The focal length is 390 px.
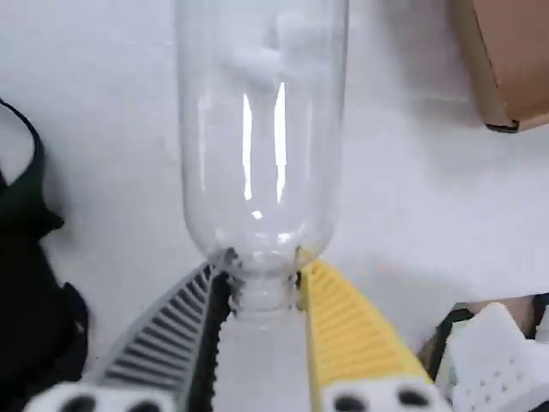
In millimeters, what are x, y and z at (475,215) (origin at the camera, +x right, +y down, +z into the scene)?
(123, 5, 238)

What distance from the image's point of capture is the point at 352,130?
245 millimetres

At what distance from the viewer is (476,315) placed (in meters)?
0.224

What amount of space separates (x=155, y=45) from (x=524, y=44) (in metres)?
0.227

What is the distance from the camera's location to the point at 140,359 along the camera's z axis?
8.6 cm

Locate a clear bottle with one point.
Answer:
[262,129]

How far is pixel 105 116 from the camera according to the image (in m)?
0.286

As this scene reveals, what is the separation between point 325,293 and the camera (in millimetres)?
109

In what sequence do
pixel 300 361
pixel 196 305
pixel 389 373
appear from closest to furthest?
pixel 389 373, pixel 196 305, pixel 300 361

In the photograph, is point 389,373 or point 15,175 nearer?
point 389,373

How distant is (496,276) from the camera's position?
241mm

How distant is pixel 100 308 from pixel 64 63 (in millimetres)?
191

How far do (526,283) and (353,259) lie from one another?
104 millimetres

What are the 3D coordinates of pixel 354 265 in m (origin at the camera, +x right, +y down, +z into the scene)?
(0.054, 0.039, 0.260)

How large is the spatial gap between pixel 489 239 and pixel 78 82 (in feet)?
0.988

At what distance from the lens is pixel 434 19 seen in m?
0.223

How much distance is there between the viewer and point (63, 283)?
1.059 ft

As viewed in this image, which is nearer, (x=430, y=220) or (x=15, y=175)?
(x=430, y=220)
